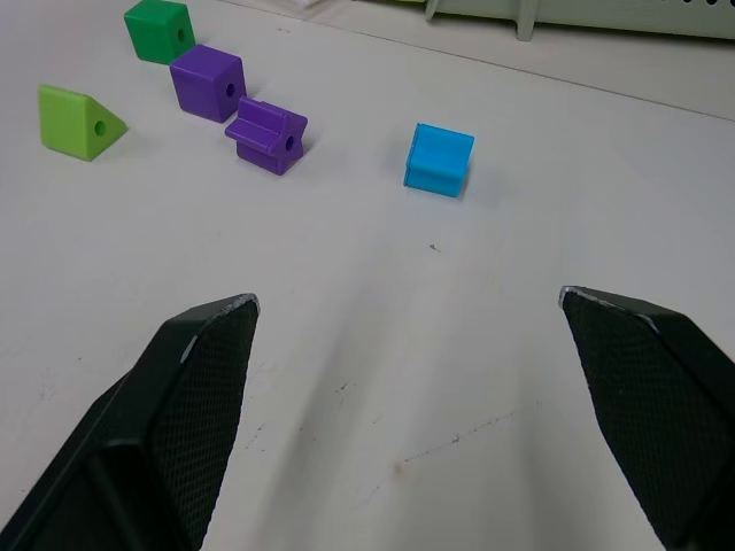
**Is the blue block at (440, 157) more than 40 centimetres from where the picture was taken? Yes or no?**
no

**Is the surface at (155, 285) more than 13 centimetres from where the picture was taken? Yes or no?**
yes

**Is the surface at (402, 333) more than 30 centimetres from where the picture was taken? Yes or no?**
no

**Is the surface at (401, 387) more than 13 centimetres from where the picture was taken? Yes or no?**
yes

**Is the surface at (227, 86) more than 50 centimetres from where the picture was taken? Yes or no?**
no

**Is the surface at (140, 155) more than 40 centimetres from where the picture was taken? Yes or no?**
no

